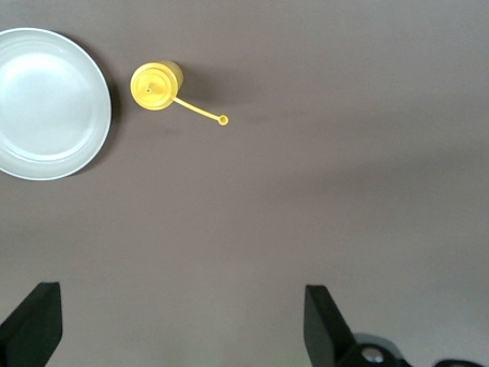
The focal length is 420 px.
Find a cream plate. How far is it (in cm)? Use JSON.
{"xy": [32, 96], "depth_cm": 54.7}
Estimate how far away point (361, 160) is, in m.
0.59
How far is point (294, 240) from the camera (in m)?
0.61
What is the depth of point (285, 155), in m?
0.58
